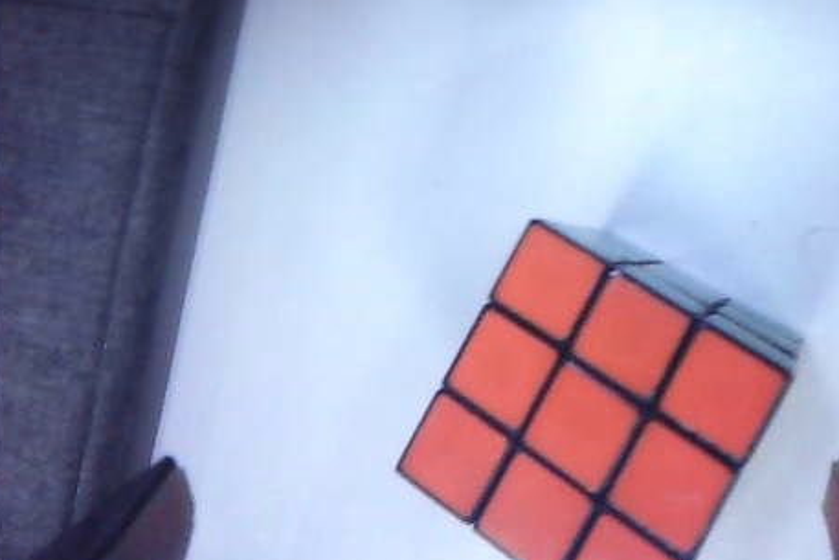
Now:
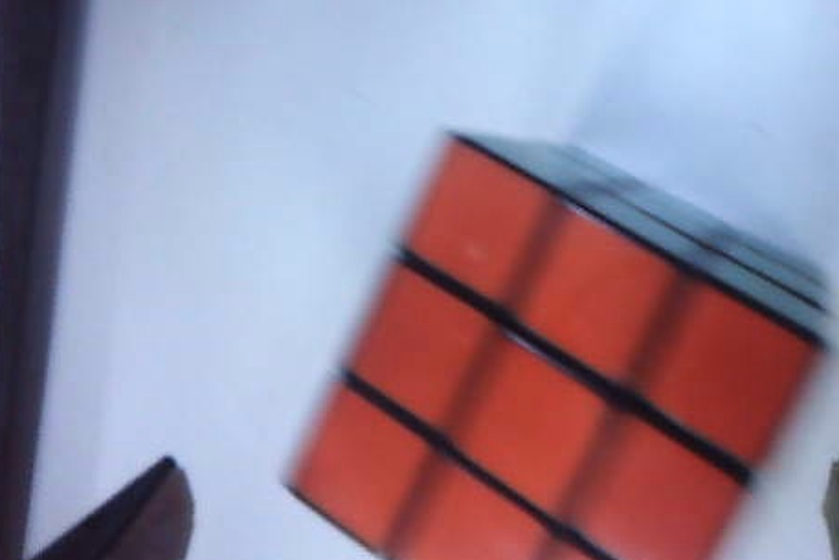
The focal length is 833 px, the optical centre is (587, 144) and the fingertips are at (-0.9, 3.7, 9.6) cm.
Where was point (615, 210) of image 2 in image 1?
[647, 279]
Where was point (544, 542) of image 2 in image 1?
[588, 513]
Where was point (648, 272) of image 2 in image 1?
[671, 323]
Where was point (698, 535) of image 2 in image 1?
[702, 511]
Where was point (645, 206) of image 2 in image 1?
[667, 277]
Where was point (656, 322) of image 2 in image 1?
[674, 358]
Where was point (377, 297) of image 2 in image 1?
[472, 333]
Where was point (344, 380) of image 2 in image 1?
[444, 392]
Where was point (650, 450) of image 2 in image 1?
[668, 449]
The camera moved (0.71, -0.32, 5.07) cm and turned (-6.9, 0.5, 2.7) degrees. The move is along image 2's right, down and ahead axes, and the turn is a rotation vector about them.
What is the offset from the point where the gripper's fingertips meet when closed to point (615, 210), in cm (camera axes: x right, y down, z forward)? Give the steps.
In image 1: (647, 279)
Lens distortion: small
Without the rotation = (647, 279) rotated by (6.9, -0.5, -2.7) degrees = (643, 175)
Shift in y = 175 - 210 = -35 px
Pixels from centre = 175 - 144 = 31 px
Depth = (focal length · move down - pixels from centre · move ahead) / shift = (833 · (-0.32) - 31 · 5.07) / (-35) = (-266.56 - 157.17) / (-35) = -423.73 / (-35) = 12.1 cm
Right of the camera = (x - centre x) · depth / focal length = (615 - 587) · 12.1 / 833 = 0.4 cm
Down from the camera = (y - centre y) · depth / focal length = (210 - 144) · 12.1 / 833 = 1.0 cm
Offset = (right, down, depth) - fingertips = (0.4, 1.0, 12.1) - (-0.9, 3.7, 9.6) = (1.3, -2.7, 2.5) cm
Between the fingers? no
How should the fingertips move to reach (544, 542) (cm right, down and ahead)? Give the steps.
In image 1: (588, 513)
Lens distortion: small
Without the rotation = (588, 513) rotated by (6.9, -0.5, -2.7) degrees = (595, 398)
Shift in y = 398 - 542 = -144 px
Pixels from centre = 398 - 144 = 254 px
Depth = (focal length · move down - pixels from centre · move ahead) / shift = (833 · (-0.32) - 254 · 5.07) / (-144) = (-266.56 - 1287.78) / (-144) = -1554.34 / (-144) = 10.8 cm
Right of the camera = (x - centre x) · depth / focal length = (544 - 587) · 10.8 / 833 = -0.6 cm
Down from the camera = (y - centre y) · depth / focal length = (542 - 144) · 10.8 / 833 = 5.2 cm
Offset = (right, down, depth) - fingertips = (-0.6, 5.2, 10.8) - (-0.9, 3.7, 9.6) = (0.3, 1.5, 1.2) cm
Between the fingers? no
